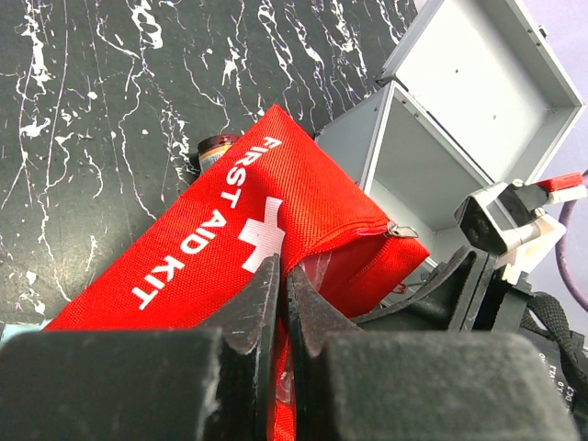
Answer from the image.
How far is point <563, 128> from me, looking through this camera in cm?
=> 46.0 cm
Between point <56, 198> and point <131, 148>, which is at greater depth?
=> point <131, 148>
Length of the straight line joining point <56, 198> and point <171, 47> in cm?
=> 18.6 cm
